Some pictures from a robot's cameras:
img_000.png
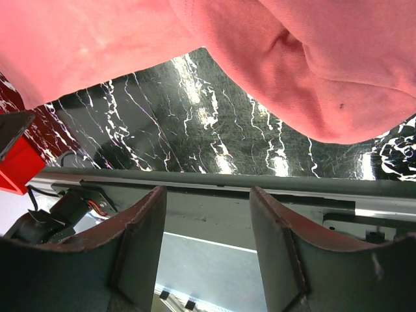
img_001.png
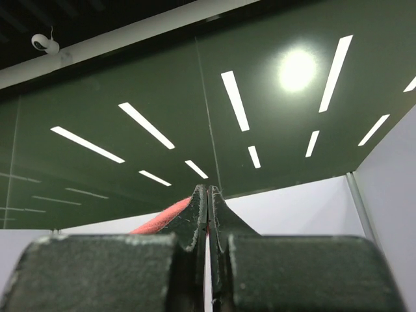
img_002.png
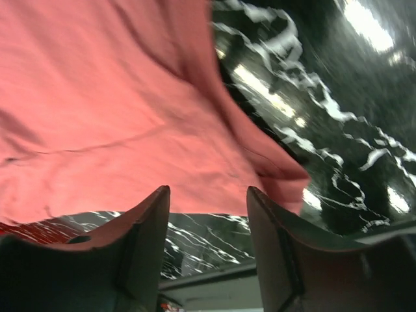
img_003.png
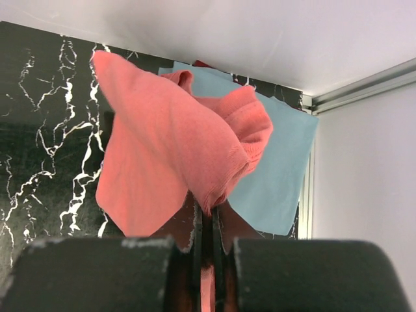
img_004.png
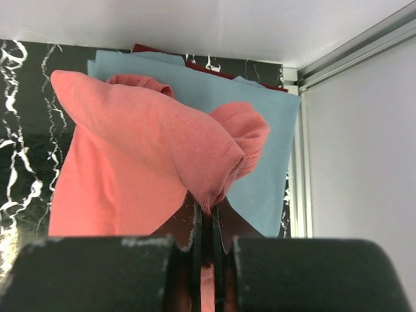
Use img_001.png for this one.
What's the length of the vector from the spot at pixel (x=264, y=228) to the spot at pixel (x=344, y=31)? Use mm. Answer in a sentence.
Taking depth into account, the spot at pixel (x=264, y=228) and the spot at pixel (x=344, y=31) are 1031 mm apart.

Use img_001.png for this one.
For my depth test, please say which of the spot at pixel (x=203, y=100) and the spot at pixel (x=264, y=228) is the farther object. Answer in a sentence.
Ranking the spot at pixel (x=203, y=100) and the spot at pixel (x=264, y=228) by depth, the farther comes out as the spot at pixel (x=203, y=100).

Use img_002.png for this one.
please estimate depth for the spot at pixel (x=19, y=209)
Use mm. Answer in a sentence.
The depth of the spot at pixel (x=19, y=209) is 395 mm.

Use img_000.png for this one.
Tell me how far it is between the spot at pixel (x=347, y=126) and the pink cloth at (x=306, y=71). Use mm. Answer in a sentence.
The spot at pixel (x=347, y=126) and the pink cloth at (x=306, y=71) sit about 49 mm from each other.

